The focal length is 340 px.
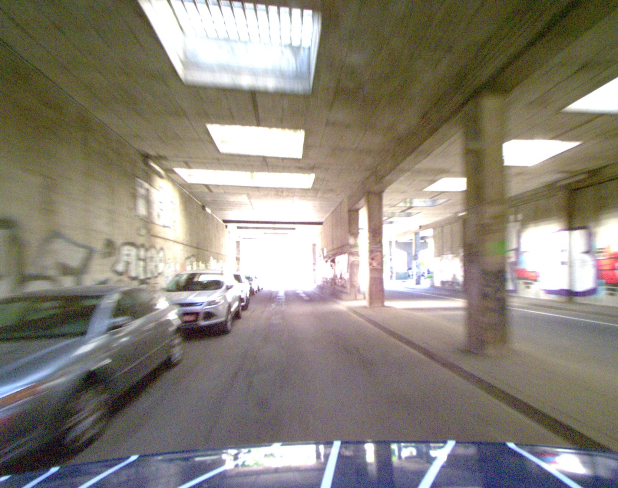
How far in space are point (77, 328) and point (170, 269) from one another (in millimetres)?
7666

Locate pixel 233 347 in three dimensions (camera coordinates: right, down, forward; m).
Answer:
(-1.66, 2.33, 7.54)

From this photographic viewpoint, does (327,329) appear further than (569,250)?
No

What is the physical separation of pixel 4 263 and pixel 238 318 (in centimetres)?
633

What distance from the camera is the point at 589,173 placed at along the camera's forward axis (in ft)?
37.9

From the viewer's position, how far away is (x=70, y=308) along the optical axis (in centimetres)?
412

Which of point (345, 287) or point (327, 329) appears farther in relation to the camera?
point (345, 287)

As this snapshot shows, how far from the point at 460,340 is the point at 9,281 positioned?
26.4 ft

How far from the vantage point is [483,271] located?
16.4 feet

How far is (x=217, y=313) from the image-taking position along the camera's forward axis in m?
8.06

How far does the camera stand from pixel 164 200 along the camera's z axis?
41.1 feet

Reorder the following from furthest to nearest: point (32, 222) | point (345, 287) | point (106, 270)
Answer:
point (345, 287) → point (106, 270) → point (32, 222)

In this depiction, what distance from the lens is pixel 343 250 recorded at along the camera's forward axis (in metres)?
17.2

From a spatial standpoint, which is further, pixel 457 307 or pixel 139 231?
pixel 457 307

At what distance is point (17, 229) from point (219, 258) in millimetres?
17262

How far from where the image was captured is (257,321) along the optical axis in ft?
36.8

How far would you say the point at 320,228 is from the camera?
27.8 m

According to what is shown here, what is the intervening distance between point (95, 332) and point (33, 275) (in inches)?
94.2

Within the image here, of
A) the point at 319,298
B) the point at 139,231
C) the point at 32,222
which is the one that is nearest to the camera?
the point at 32,222

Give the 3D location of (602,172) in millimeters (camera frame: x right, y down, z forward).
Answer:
(10432, -2529, 11297)

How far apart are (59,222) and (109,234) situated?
1.82 m

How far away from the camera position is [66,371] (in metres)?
3.11

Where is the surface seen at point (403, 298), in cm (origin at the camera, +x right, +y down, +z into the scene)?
(531, 300, 1804)
